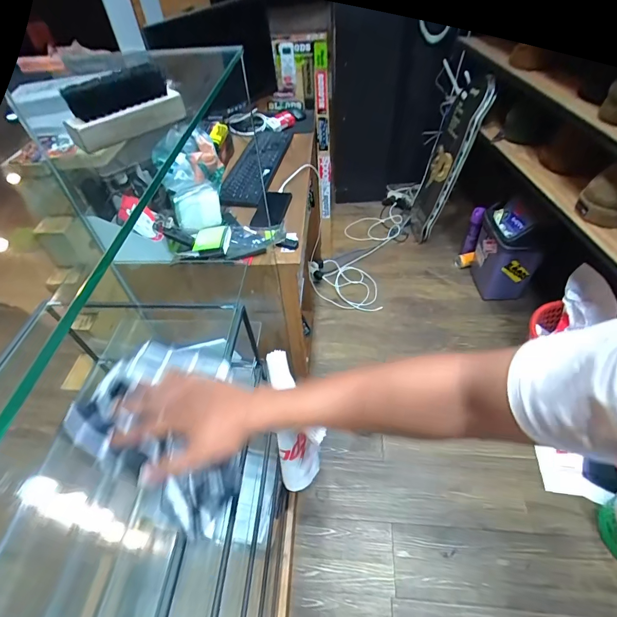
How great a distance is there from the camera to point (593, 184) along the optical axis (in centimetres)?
103.5

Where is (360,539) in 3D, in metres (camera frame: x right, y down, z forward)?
(0.159, 0.709, 1.106)

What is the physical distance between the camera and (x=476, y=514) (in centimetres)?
113.4

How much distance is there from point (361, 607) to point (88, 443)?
3.159 feet

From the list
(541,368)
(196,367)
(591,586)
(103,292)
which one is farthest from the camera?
(591,586)

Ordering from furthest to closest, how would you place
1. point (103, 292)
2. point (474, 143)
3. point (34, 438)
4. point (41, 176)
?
point (474, 143), point (34, 438), point (103, 292), point (41, 176)

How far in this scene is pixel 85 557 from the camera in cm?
104.5

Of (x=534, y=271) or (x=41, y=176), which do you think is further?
(x=534, y=271)

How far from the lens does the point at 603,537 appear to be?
3.477 ft

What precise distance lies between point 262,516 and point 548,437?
891mm

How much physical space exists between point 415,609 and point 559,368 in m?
1.058

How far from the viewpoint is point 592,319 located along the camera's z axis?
118.5 centimetres

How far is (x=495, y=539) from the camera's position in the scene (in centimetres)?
109.0

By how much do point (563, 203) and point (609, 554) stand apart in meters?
1.057

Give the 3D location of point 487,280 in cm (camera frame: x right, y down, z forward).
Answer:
(81.3, -12.7, 163.2)

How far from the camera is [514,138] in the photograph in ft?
4.131

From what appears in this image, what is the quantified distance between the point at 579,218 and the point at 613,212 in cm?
8.5

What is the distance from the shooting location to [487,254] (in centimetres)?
162.2

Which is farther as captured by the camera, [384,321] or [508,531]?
[384,321]

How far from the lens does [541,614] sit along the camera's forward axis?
0.965 meters

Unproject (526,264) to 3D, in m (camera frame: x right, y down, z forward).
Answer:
(0.914, -0.185, 1.512)

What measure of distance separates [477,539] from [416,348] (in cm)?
69.9
